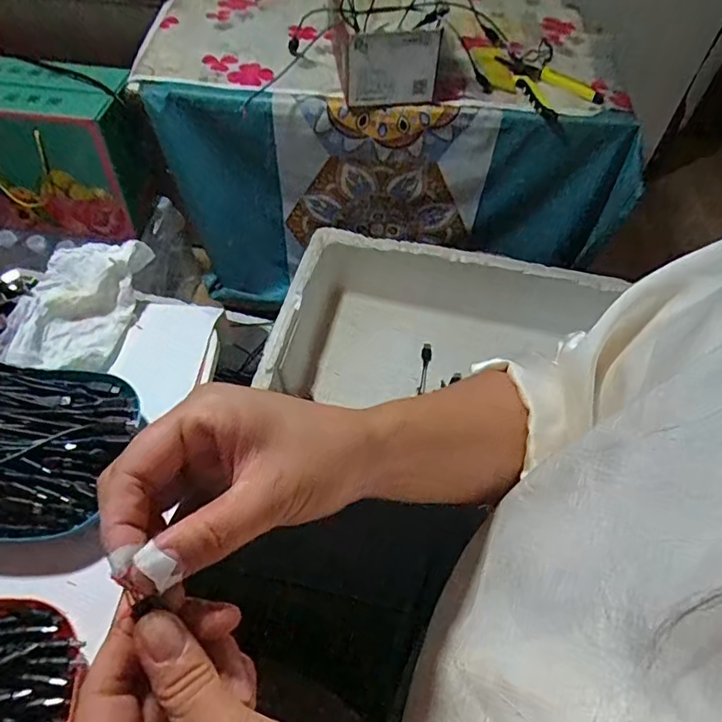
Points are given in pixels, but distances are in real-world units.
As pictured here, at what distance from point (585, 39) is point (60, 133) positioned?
831mm

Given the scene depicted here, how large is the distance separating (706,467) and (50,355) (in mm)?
472

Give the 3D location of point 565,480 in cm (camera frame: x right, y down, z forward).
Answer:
(10.9, 6.3, 28.4)

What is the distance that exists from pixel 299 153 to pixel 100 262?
1.301 feet

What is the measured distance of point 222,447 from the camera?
8.83 inches

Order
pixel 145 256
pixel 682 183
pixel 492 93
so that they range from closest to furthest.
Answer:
pixel 145 256 < pixel 492 93 < pixel 682 183

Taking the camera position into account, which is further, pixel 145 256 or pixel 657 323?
pixel 145 256

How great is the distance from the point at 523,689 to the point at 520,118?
2.377 ft

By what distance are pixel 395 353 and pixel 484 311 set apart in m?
0.166

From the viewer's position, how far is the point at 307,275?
0.809 meters

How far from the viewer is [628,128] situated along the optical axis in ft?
2.492

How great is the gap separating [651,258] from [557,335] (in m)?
0.234

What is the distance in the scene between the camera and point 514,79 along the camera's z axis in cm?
76.9

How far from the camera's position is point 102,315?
49.9 centimetres

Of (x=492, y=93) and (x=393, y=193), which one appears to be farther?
(x=393, y=193)

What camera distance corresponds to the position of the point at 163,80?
0.722m

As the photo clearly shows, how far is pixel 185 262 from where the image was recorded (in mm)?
1164

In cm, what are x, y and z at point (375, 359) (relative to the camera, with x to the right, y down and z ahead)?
(2.5, -0.3, 93.1)

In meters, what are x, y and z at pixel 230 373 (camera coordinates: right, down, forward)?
(-0.244, 0.023, 0.998)

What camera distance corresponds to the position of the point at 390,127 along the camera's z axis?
0.752 metres

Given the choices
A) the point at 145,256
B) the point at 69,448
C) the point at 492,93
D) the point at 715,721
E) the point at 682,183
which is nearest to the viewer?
the point at 715,721

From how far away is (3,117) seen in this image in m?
0.799

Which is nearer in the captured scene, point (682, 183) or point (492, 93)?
point (492, 93)
